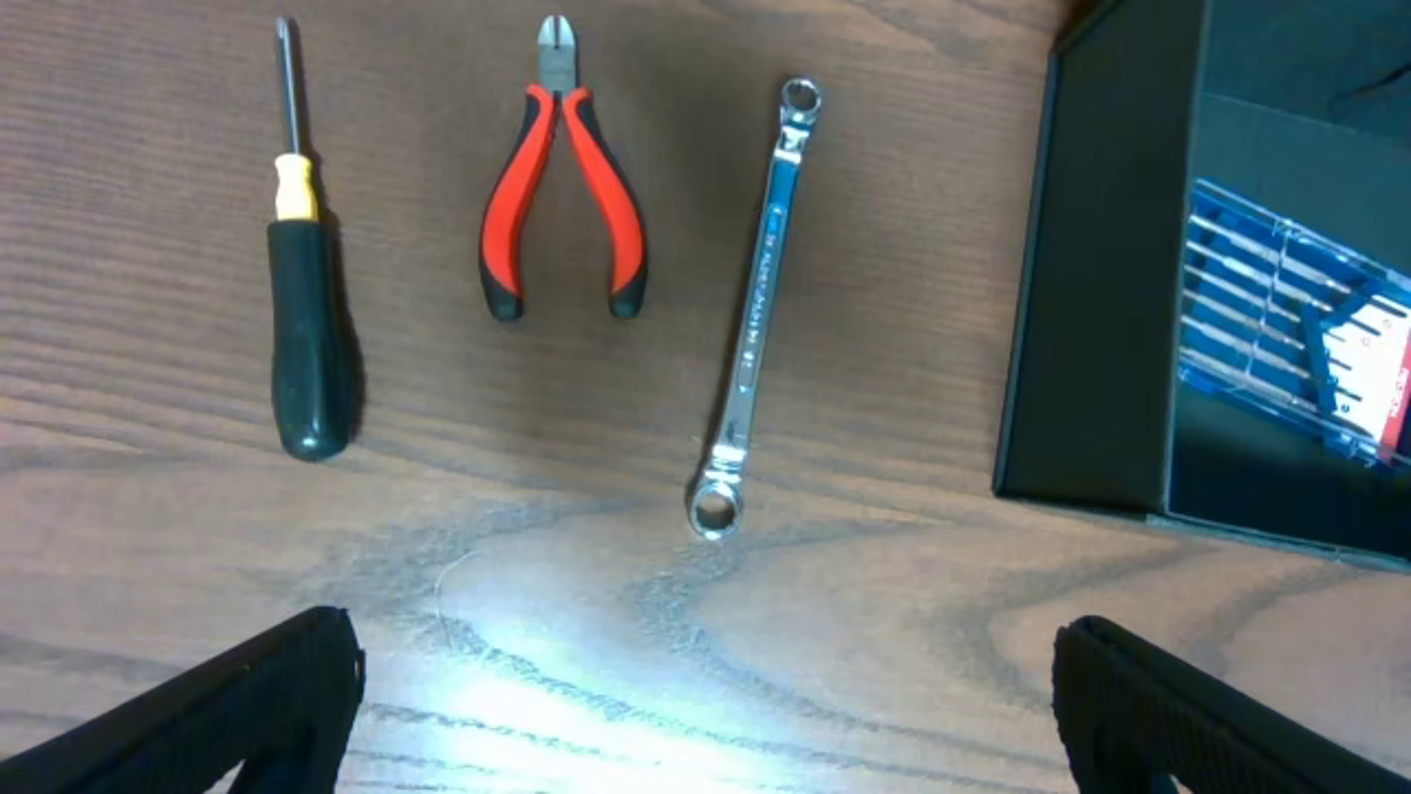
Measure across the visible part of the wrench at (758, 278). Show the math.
Physical size ≈ 16.8 cm
Edge pixels: (708, 539), (798, 78)
Size in pixels = √((798 − 708)² + (539 − 78)²) = 470 px
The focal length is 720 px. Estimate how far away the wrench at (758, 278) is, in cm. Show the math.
Depth = focal length × physical size ÷ size in pixels = 720 × 16.8 ÷ 470 = 25.7 cm
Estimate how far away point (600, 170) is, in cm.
24.4
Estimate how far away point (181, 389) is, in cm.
23.1
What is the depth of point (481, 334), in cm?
24.5
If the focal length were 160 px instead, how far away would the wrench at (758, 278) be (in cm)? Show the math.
Depth = focal length × physical size ÷ size in pixels = 160 × 16.8 ÷ 470 = 5.7 cm
